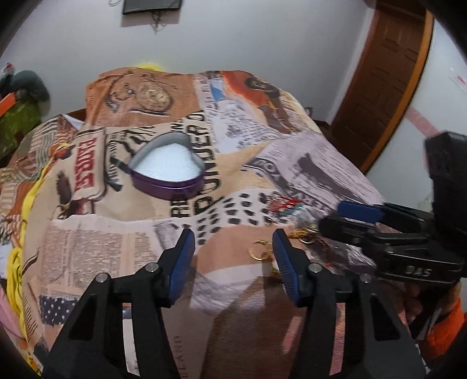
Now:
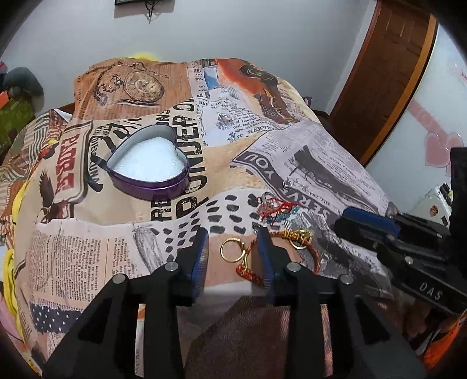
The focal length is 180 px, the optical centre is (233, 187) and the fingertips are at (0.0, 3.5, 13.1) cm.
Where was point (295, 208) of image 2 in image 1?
[299, 205]
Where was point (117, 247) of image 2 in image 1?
[138, 240]
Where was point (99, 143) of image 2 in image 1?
[118, 147]
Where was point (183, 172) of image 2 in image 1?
[199, 174]
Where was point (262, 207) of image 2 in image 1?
[271, 204]
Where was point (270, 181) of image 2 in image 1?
[277, 183]
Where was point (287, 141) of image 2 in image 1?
[291, 149]
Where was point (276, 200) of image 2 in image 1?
[283, 199]
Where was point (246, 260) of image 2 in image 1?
[261, 248]
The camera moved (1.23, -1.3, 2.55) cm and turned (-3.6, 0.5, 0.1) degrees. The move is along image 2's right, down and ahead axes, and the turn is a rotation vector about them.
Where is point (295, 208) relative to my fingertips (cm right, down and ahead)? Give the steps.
In image 1: (299, 205)
Lens distortion: small
Corrected for the turn = (299, 205) rotated by (3.6, -0.5, -0.1) degrees = (297, 193)
Parallax in y = 193 - 208 = -15 px
Pixels from centre = 193 - 187 = 6 px
Depth = (focal length · move down - pixels from centre · move ahead) / parallax = (180 · (-1.3) - 6 · 2.55) / (-15) = (-234 - 15.3) / (-15) = -249.3 / (-15) = 16.6 cm
Right of the camera ≈ 5.9 cm
Down from the camera ≈ 2.0 cm
Offset = (right, down, depth) - fingertips = (5.9, 2.0, 16.6) - (0.0, 3.5, 13.1) = (5.9, -1.5, 3.5) cm
Between the fingers? no
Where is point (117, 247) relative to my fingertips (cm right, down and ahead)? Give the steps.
In image 1: (138, 240)
Lens distortion: too large to triangulate
Depth by eye ≈ 14.2 cm
Right of the camera ≈ -11.5 cm
Down from the camera ≈ 5.8 cm
Offset = (right, down, depth) - fingertips = (-11.5, 5.8, 14.2) - (0.0, 3.5, 13.1) = (-11.5, 2.3, 1.1) cm
Between the fingers? no
